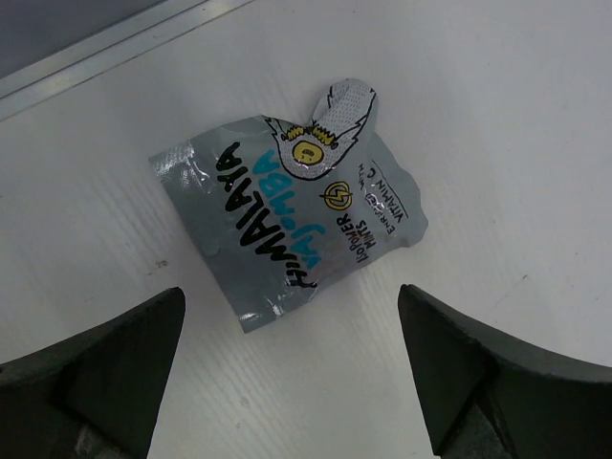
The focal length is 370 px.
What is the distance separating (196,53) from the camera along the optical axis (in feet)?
0.523

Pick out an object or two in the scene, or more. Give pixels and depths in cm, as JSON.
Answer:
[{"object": "silver-grey snack packet", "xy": [287, 229], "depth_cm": 16.7}]

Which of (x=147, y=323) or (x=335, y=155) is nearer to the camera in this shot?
(x=147, y=323)

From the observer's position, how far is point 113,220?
16.4 cm

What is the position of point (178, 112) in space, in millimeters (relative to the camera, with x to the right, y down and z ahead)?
(-58, -52, 162)

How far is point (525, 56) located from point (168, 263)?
0.198 meters

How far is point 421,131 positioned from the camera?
179 mm

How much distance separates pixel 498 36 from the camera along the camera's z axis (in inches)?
7.00

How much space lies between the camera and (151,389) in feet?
0.383

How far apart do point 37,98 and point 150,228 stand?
0.069 metres

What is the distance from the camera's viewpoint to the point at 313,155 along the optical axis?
0.525 ft

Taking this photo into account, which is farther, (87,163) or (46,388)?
(87,163)

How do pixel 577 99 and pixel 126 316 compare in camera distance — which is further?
pixel 577 99

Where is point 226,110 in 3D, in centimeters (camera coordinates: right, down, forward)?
(-3.8, -5.4, 16.5)

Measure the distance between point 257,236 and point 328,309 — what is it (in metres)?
0.051

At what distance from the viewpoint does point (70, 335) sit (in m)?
0.168

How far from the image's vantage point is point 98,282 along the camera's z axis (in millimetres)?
166

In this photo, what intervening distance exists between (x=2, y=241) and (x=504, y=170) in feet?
0.771
